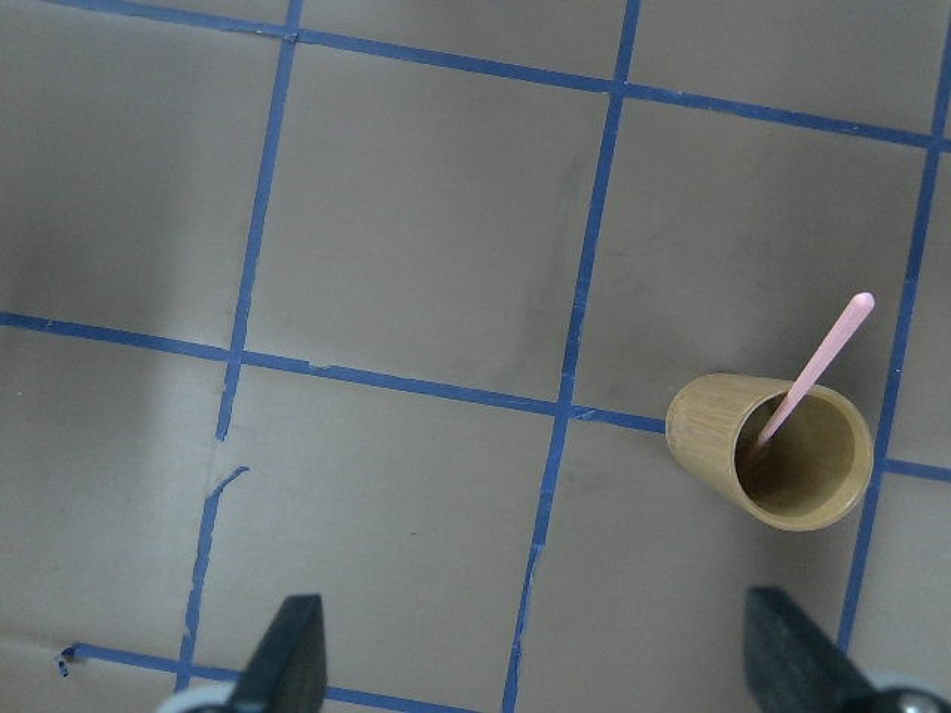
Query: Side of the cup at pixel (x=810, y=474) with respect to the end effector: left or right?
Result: Right, that's it.
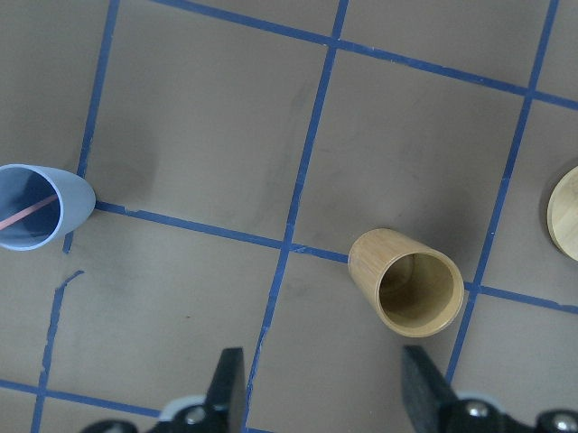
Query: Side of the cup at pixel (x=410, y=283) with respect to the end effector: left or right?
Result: Right, that's it.
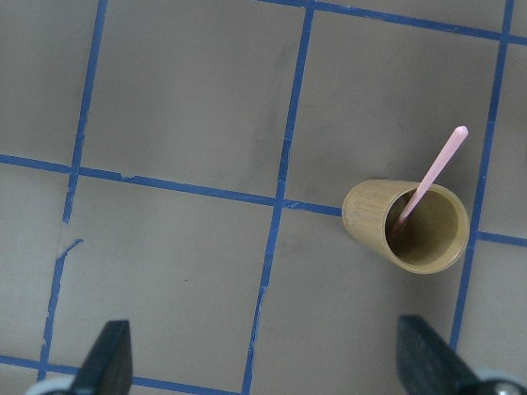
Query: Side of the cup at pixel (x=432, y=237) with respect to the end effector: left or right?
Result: Right, that's it.
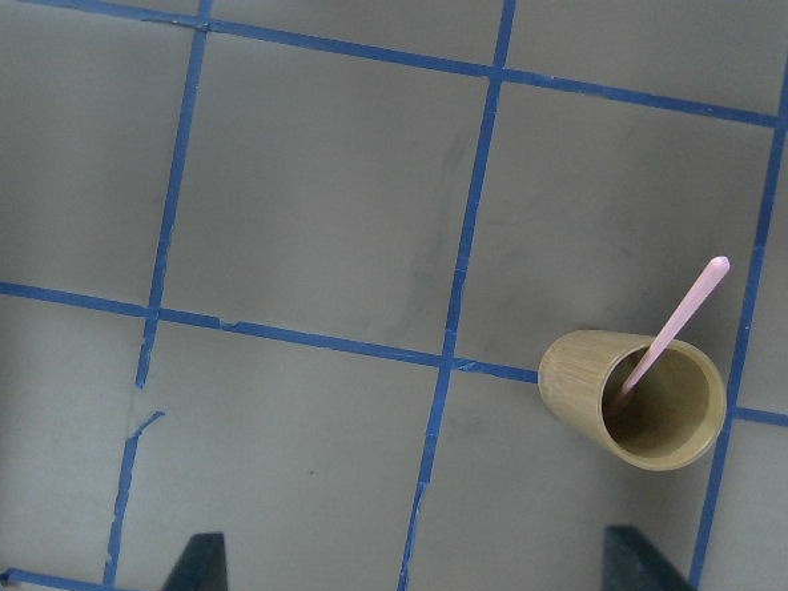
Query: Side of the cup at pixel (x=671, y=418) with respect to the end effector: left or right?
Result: Right, that's it.
